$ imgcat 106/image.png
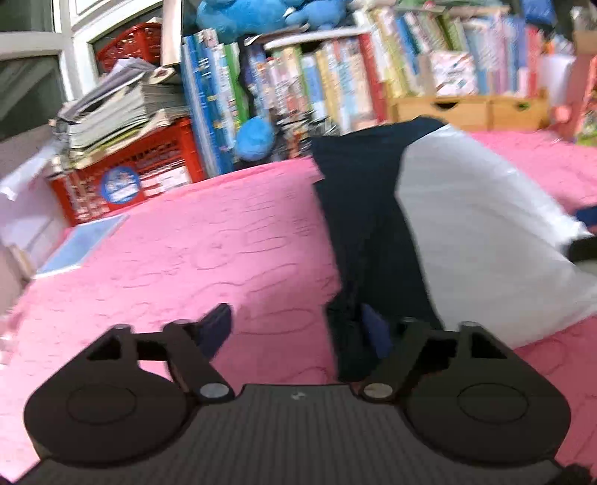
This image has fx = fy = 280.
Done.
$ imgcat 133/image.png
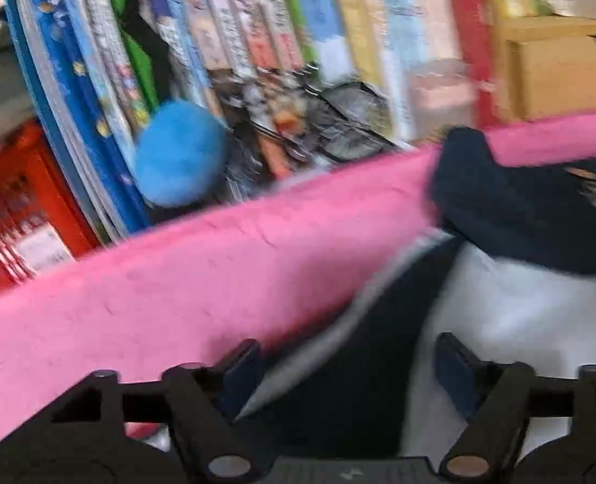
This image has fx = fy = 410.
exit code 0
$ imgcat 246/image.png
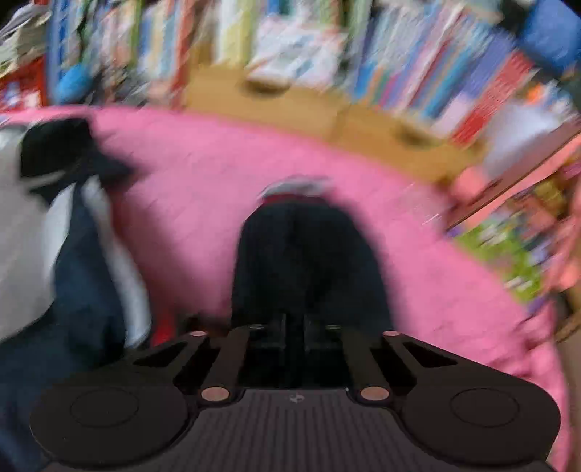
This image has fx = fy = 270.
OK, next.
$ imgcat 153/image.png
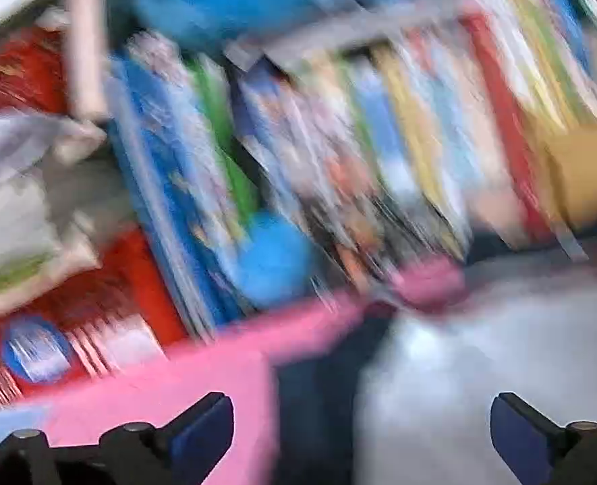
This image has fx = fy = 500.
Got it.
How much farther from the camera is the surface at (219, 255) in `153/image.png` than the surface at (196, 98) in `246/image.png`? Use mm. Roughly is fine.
102 mm
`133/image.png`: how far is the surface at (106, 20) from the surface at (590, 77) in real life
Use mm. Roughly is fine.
387 mm
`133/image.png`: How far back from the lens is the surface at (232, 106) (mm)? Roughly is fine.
311 mm
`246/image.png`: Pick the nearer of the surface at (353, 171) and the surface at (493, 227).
The surface at (493, 227)
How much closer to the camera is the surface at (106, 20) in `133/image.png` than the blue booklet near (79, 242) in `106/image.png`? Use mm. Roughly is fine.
153 mm
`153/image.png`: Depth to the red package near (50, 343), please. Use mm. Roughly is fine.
482 mm
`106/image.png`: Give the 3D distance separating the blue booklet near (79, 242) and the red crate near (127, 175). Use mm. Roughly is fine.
163 mm
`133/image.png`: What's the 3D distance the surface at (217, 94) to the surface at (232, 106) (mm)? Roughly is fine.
15 mm
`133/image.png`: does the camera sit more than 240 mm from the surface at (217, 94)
Yes
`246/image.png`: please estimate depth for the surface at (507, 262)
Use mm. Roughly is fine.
261 mm
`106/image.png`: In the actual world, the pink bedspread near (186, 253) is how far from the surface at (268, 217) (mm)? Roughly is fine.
99 mm
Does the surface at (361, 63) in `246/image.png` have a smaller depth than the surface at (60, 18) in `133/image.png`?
No
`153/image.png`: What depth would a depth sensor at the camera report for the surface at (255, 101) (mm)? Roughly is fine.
447 mm
